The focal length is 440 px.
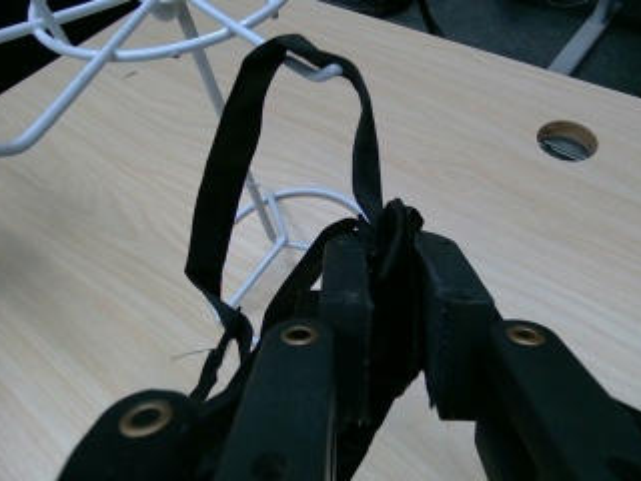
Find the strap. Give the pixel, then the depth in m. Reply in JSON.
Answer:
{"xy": [227, 171], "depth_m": 0.123}

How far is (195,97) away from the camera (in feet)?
1.509

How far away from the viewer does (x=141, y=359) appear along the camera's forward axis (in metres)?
0.306

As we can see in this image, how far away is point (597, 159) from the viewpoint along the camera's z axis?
342mm

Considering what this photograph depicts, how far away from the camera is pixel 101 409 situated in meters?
0.291

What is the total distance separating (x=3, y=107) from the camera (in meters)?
0.496

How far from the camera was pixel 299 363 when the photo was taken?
0.064 m

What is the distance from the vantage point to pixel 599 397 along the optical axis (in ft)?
0.180

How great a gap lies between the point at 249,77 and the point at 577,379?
101 mm

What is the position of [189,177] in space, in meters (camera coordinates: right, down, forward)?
(-0.116, -0.056, 0.396)

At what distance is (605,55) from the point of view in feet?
4.259

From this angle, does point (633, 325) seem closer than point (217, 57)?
Yes

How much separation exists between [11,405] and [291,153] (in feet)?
0.908

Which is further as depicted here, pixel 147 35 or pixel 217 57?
pixel 147 35

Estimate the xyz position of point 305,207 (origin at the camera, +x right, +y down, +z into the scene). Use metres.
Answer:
(-0.011, -0.027, 0.359)

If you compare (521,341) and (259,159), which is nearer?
(521,341)

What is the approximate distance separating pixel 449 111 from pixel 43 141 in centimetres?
40.3

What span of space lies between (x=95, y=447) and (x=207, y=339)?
261 mm
